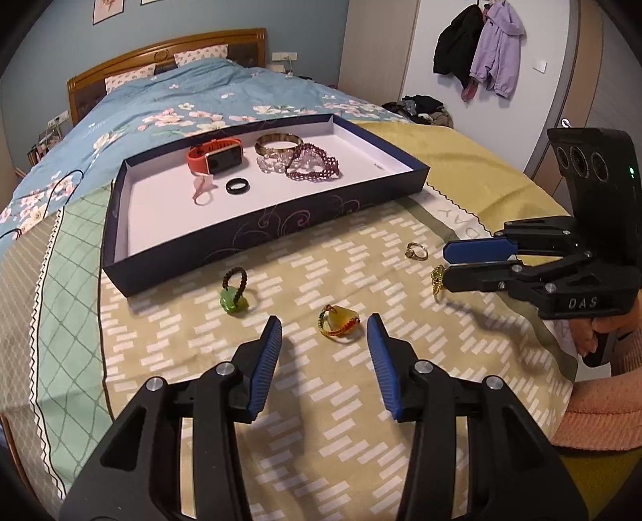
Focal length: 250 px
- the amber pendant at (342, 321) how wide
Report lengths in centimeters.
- Best guess: 2.3 cm.
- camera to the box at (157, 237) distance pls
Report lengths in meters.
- Roughly 0.167 m.
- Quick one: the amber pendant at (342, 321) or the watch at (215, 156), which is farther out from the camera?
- The watch, by depth.
